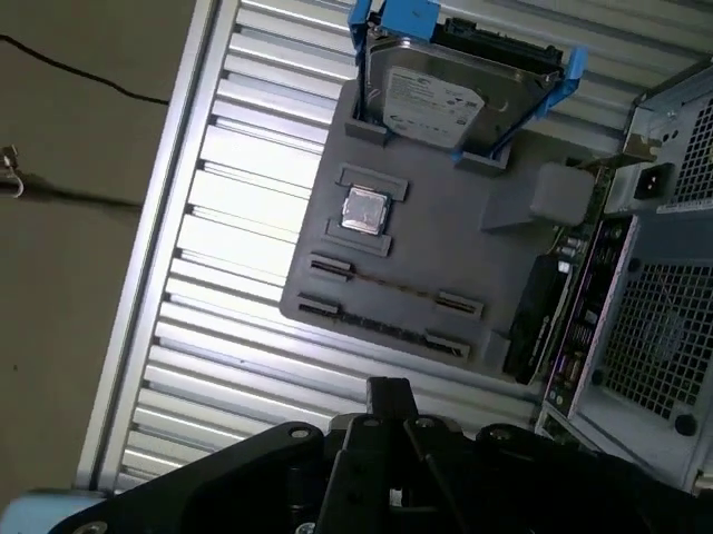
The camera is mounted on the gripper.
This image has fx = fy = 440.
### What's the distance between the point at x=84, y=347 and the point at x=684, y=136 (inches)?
54 in.

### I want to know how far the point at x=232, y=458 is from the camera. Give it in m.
0.10 m.

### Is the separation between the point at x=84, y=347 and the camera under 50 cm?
No.

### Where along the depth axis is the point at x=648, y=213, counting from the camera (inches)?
12 in.

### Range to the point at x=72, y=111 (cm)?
117 cm.

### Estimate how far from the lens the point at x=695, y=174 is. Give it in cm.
29 cm.

